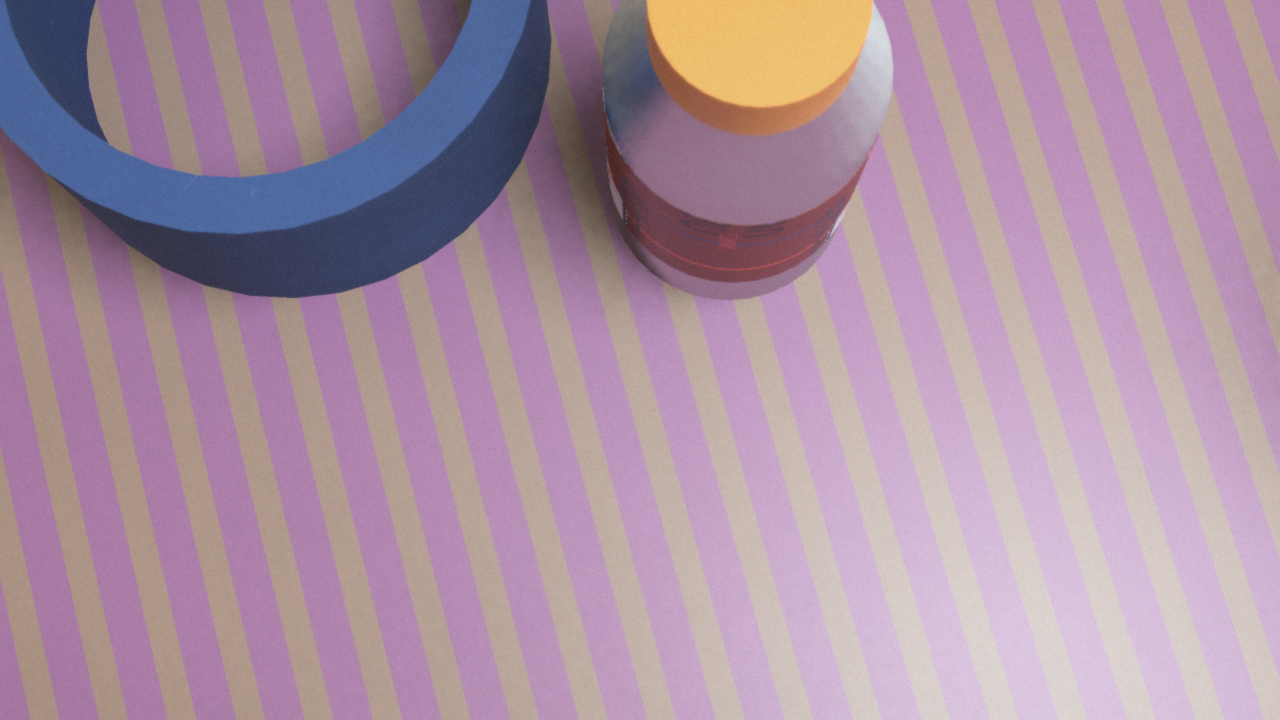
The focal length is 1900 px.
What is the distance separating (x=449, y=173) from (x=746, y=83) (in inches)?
2.86

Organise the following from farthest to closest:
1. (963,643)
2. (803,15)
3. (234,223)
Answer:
(963,643) > (234,223) > (803,15)

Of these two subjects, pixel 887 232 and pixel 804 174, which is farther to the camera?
pixel 887 232

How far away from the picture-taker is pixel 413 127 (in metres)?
0.295

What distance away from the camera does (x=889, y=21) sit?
34.9 cm

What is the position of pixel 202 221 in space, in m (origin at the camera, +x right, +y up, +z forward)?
(-0.067, 0.021, 0.292)

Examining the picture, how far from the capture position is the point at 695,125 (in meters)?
0.264

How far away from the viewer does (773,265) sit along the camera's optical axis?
1.037ft

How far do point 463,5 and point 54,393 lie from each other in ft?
0.333

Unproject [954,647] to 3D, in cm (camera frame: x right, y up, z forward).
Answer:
(5.4, -5.0, 32.9)

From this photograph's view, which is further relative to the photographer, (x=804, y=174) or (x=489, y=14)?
(x=489, y=14)

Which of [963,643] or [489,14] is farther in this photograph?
[963,643]

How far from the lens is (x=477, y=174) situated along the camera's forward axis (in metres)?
0.320

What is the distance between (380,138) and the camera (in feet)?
0.967

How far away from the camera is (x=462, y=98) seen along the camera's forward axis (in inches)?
11.65

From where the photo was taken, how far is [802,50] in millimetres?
251

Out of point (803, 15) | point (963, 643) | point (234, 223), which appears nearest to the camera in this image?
point (803, 15)

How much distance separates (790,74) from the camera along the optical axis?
0.250 meters

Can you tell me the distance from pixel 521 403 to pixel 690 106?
3.63 inches

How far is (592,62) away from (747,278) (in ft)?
0.179

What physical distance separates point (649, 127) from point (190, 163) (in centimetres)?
11.0

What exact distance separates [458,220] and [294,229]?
0.045 metres

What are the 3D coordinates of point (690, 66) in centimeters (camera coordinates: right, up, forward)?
(0.7, 3.9, 25.0)
